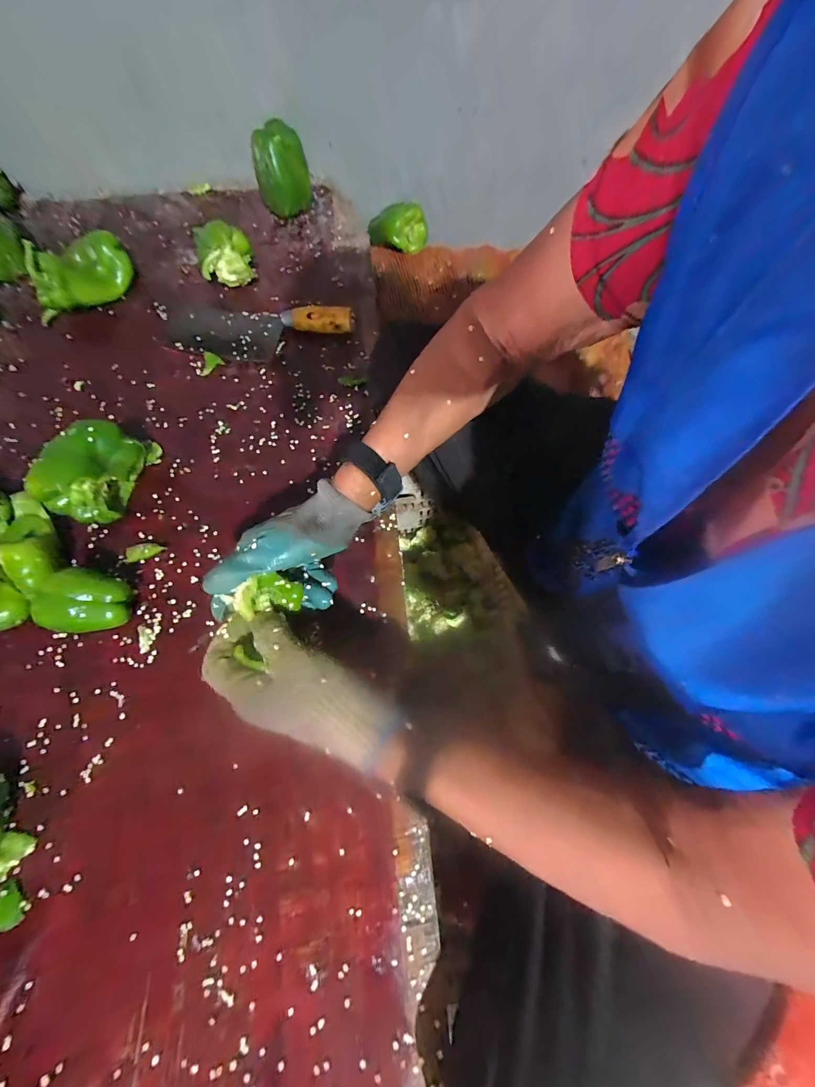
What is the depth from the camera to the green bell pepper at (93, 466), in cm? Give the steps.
Edges: (114, 422), (53, 513)
Physical span across the line of sight: about 12.4 cm
Span in the image = sqrt((114 - 53)^2 + (513 - 422)^2) = 110 px
Focal length: about 360 px
Distance from the camera = focal length * physical span / span in the image = 360 * 12.4 / 110 = 40.6 cm
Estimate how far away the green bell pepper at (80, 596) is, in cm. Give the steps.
Edges: (28, 596), (131, 602)
Physical span across the line of sight: about 10.6 cm
Span in the image = sqrt((131 - 28)^2 + (602 - 596)^2) = 103 px
Distance from the camera = focal length * physical span / span in the image = 360 * 10.6 / 103 = 37.0 cm
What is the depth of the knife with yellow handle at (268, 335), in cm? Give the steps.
Edges: (168, 331), (353, 329)
Physical span across the line of sight: about 25.9 cm
Span in the image = sqrt((353 - 168)^2 + (331 - 329)^2) = 185 px
Distance from the camera = focal length * physical span / span in the image = 360 * 25.9 / 185 = 50.4 cm
